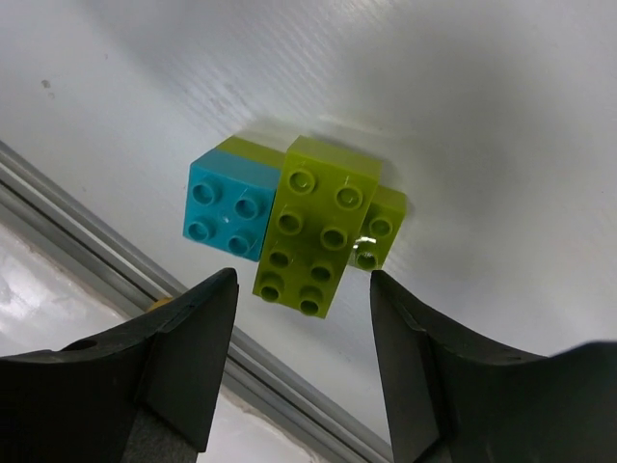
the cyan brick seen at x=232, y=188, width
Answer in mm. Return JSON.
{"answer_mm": 29}
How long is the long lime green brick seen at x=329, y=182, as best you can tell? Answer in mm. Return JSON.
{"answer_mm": 64}
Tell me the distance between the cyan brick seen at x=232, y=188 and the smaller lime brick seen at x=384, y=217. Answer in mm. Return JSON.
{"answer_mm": 56}
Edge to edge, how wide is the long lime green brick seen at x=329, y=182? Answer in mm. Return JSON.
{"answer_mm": 30}
